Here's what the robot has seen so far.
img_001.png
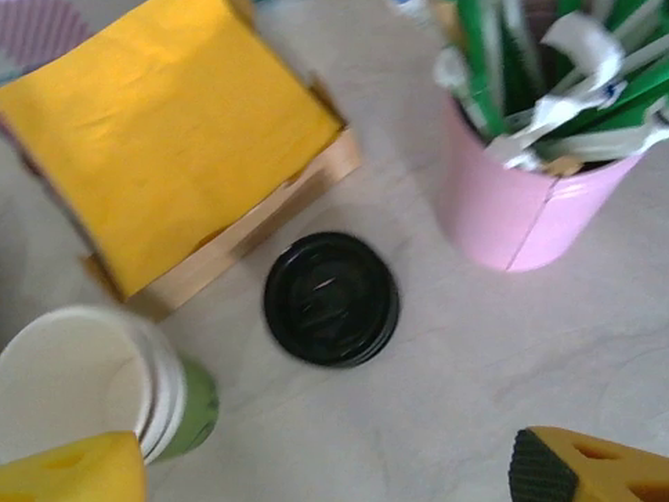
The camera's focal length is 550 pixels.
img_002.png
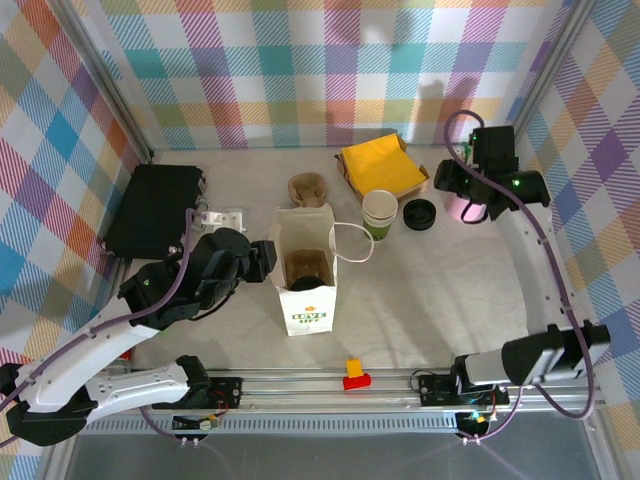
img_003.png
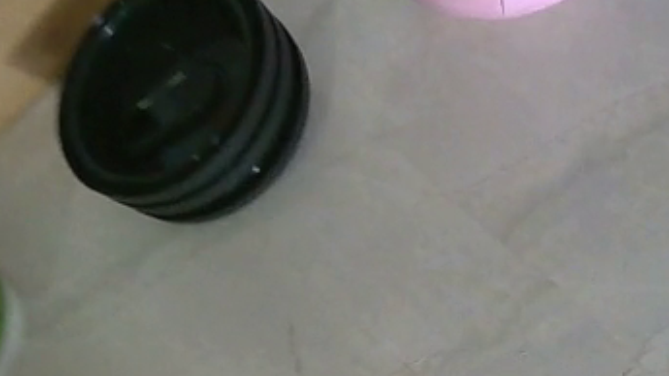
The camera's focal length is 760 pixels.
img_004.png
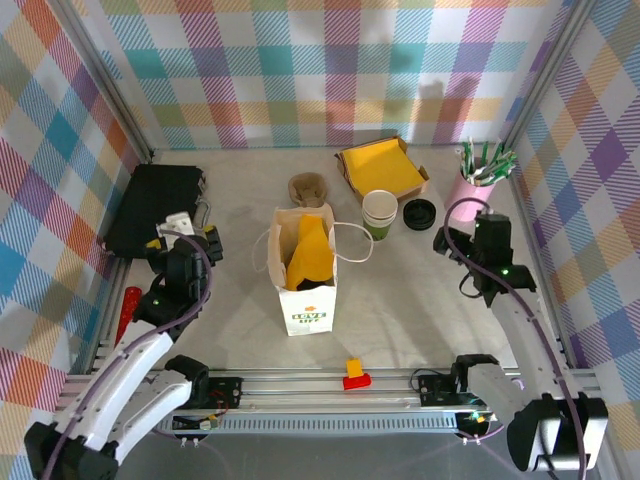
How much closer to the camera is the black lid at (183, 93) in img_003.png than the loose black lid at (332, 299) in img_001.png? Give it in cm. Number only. 8.7
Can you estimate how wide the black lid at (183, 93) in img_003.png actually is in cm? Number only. 8.7
